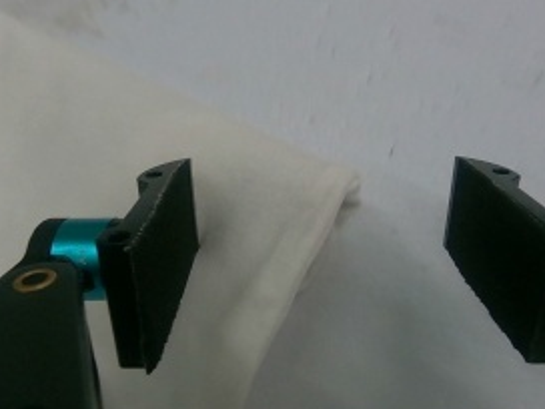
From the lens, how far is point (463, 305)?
0.116m

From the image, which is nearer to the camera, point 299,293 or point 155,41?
point 299,293

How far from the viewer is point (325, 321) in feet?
0.383

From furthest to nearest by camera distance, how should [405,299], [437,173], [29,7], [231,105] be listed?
[29,7] > [231,105] > [437,173] > [405,299]

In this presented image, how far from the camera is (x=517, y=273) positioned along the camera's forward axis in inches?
2.98

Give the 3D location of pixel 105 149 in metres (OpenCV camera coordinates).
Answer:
(-0.058, -0.019, 0.151)

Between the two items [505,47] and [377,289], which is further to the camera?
[505,47]

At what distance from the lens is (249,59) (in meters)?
0.172

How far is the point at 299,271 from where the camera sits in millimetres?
123

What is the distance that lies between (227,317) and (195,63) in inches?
4.51

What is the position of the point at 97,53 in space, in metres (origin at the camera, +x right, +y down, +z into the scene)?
(-0.075, -0.065, 0.185)

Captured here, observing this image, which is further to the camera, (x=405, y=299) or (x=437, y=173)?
(x=437, y=173)

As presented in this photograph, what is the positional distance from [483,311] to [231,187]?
0.076 m

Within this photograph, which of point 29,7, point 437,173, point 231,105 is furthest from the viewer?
point 29,7

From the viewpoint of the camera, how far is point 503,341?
11.0cm

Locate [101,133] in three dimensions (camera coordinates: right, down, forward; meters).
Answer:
(-0.063, -0.026, 0.160)

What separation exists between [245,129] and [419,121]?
0.199 feet

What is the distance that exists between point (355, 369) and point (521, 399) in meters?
0.039

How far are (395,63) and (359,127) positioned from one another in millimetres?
36

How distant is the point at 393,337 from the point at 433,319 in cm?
1.2

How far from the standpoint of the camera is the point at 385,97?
0.156m

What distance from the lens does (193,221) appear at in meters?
0.107

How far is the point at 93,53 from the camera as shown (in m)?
0.185
